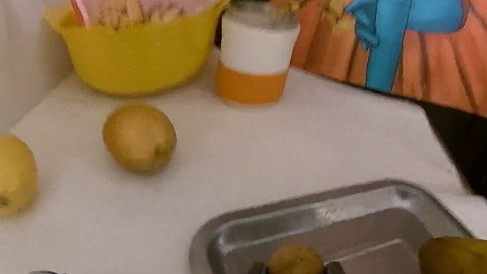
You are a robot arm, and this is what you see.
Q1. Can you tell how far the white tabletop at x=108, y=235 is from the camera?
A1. Roughly 0.216 m.

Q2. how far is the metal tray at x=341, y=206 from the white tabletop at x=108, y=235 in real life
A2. About 0.170 m apart.

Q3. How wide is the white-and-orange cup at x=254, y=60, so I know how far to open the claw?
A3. Close to 0.074 m.

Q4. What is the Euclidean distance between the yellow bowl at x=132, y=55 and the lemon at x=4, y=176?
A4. Estimated: 0.170 m.

